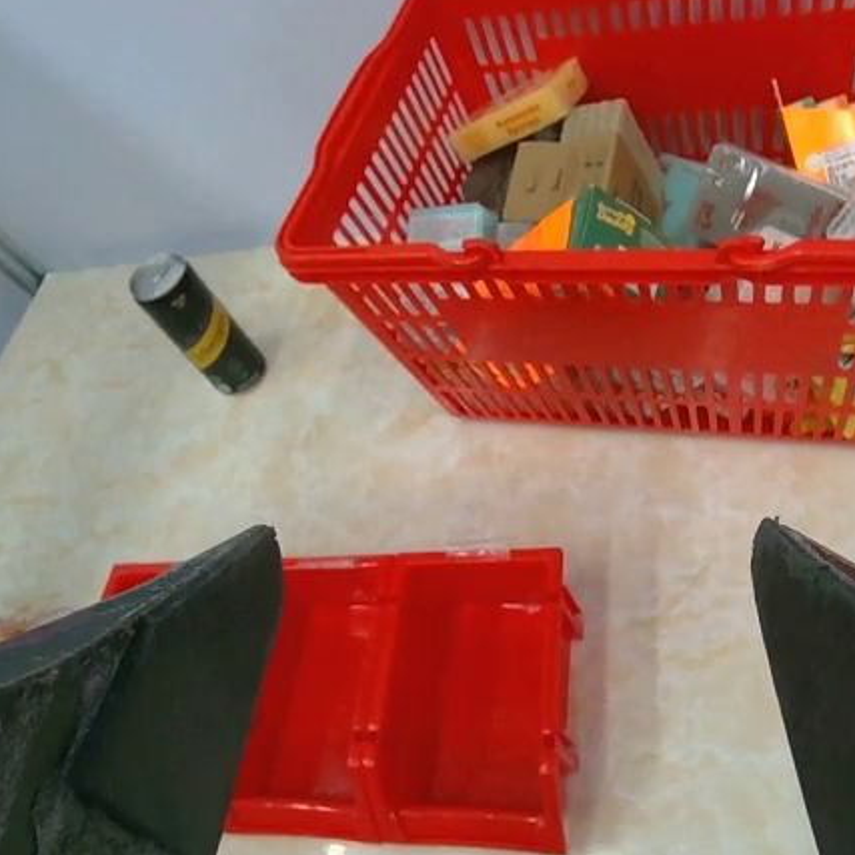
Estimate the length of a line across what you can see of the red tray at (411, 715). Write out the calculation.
Actual span ≈ 18.0 cm
Opposite edges: (398, 842), (416, 554)
Span in pixels = √((416 − 398)² + (842 − 554)²) = 289 px
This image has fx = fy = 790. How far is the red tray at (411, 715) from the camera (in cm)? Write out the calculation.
Distance from the camera = focal length × actual span ÷ span in pixels = 790 × 18.0 ÷ 289 = 49.2 cm
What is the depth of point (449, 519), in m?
0.65
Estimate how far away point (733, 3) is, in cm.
59.0
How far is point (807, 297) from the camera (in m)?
0.45
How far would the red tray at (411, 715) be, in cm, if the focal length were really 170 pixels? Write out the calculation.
Distance from the camera = focal length × actual span ÷ span in pixels = 170 × 18.0 ÷ 289 = 10.6 cm
